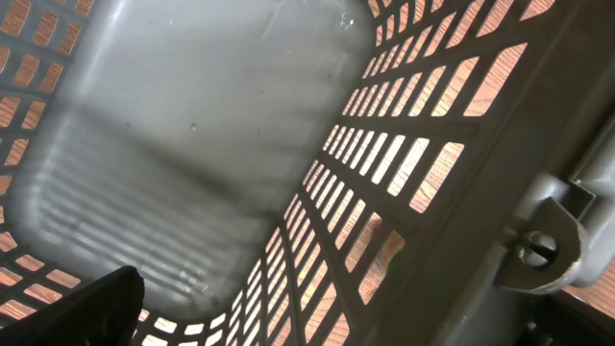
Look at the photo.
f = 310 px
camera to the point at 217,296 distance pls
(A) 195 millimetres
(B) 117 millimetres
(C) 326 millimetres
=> C
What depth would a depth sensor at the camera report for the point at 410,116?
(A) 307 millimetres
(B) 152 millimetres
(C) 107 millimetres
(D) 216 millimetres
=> B
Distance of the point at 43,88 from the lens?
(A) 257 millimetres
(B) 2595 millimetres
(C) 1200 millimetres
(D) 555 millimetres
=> A
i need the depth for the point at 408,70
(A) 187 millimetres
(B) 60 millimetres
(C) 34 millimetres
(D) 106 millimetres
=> A
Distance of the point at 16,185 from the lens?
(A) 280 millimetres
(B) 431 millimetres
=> A
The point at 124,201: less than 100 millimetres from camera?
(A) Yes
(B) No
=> B
